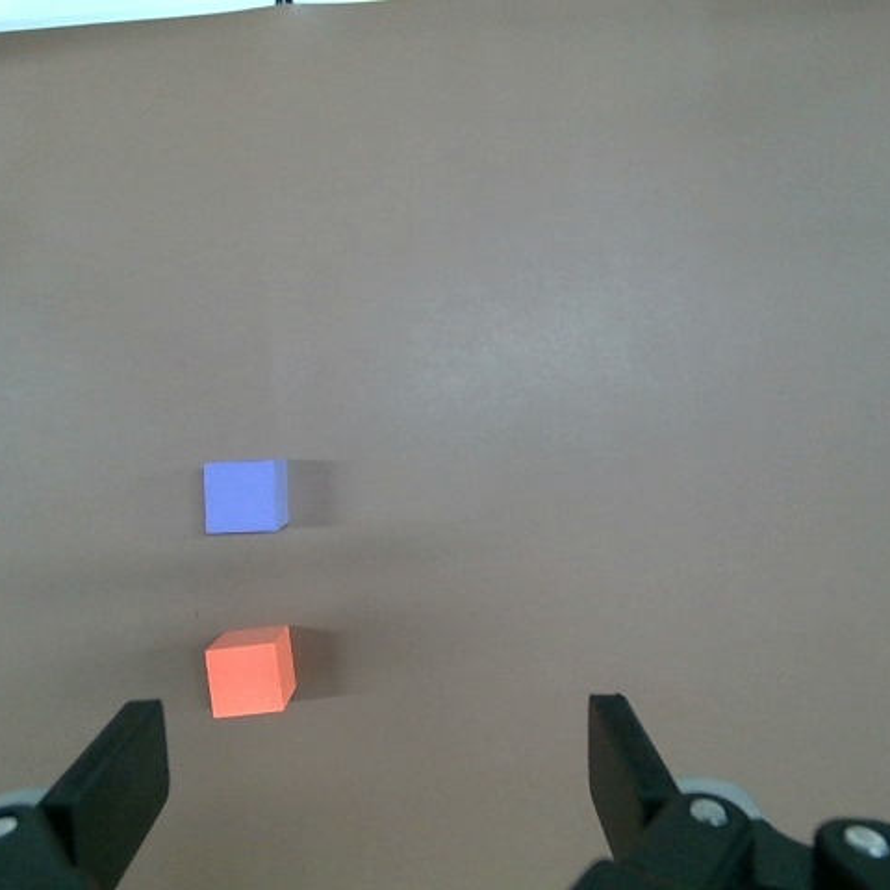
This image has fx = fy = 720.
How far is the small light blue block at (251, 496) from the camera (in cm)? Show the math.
Real span ≈ 6.9 cm
Edges: (204, 499), (286, 495)
Span in pixels = √((286 - 204)² + (499 - 495)²) = 82 px
Depth = focal length × real span / span in pixels = 720 × 6.9 / 82 = 60.6 cm
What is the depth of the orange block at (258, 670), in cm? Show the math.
Real span ≈ 7.3 cm
Edges: (207, 677), (292, 666)
Span in pixels = √((292 - 207)² + (677 - 666)²) = 86 px
Depth = focal length × real span / span in pixels = 720 × 7.3 / 86 = 61.1 cm
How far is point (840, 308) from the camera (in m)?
0.657
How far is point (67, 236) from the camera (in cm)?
66.4
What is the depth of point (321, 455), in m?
0.669
